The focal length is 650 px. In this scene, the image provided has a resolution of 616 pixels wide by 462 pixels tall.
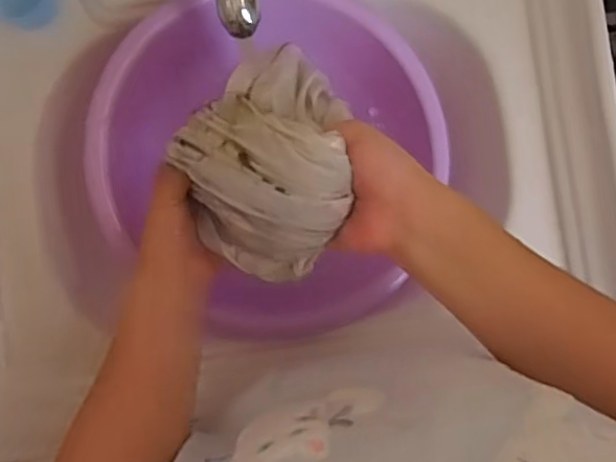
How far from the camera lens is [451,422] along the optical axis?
0.960 ft

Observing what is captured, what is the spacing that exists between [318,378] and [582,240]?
284mm

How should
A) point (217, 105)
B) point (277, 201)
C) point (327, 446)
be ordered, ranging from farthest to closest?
1. point (217, 105)
2. point (277, 201)
3. point (327, 446)

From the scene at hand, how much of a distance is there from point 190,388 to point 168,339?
1.44 inches

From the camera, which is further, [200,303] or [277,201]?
[200,303]

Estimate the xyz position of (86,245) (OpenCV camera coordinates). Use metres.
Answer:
(-0.210, 0.013, 0.624)

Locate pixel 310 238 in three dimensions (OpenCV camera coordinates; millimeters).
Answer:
(1, 5, 401)

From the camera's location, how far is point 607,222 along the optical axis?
21.78 inches

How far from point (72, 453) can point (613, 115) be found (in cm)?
47.9

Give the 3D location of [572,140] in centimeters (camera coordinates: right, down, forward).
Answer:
(23.2, -7.9, 56.5)

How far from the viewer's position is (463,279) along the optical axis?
373mm

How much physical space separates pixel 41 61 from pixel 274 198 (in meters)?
0.34

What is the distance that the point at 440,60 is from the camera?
615 millimetres

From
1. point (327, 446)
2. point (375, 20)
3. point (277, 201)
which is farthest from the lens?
point (375, 20)

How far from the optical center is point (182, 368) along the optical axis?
448mm

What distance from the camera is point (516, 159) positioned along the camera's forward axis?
588mm

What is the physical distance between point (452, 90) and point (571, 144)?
122 mm

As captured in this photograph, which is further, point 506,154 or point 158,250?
point 506,154

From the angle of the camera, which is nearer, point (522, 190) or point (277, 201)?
point (277, 201)

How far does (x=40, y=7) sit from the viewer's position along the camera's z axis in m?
0.57

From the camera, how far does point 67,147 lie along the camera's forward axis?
0.61 m

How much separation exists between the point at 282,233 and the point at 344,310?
0.541ft

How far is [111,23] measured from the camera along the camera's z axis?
60.4cm
